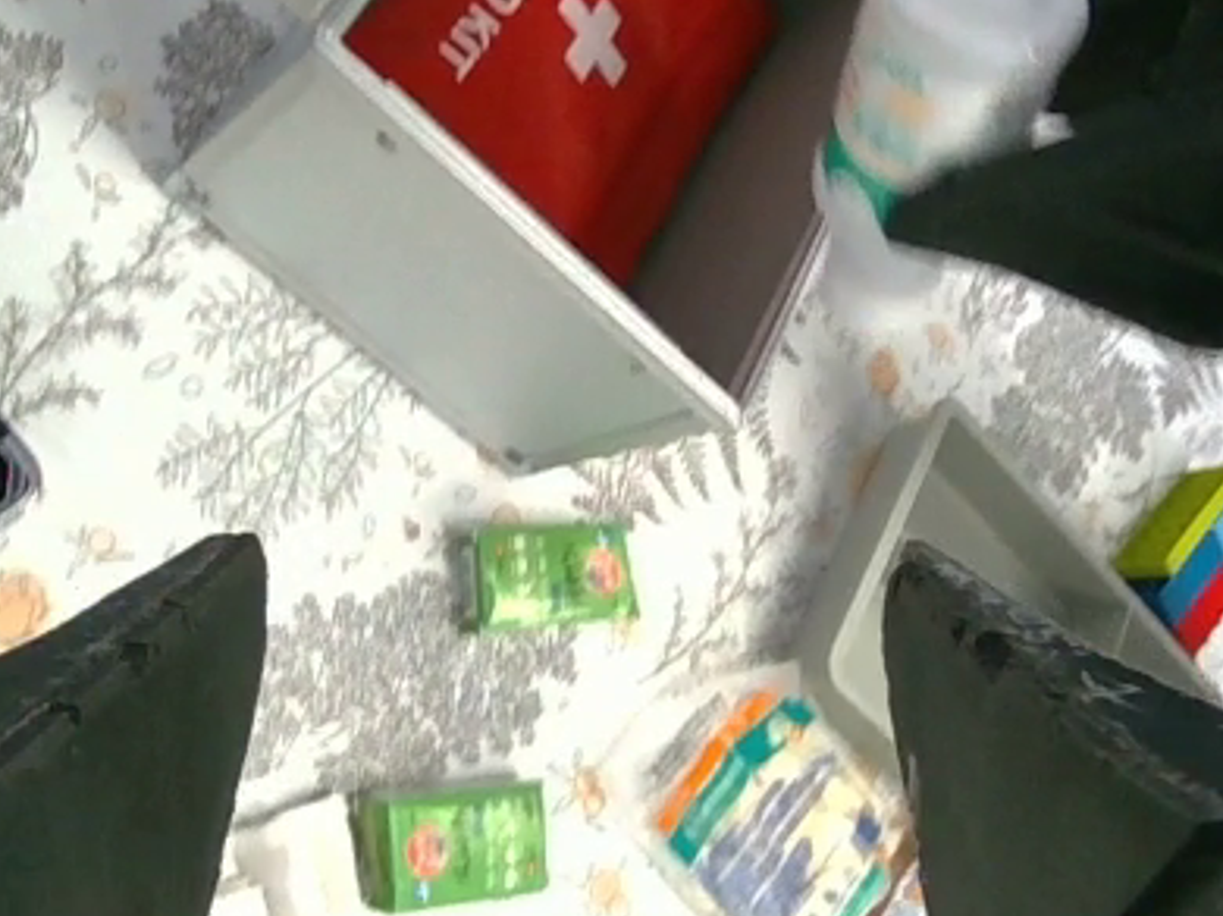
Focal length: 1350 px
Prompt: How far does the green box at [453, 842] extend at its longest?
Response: about 61 millimetres

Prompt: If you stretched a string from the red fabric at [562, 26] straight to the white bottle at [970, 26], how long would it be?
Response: about 234 millimetres

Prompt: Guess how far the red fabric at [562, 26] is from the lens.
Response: about 480 millimetres

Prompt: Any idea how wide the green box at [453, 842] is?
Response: about 36 millimetres

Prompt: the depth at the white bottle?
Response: about 269 millimetres

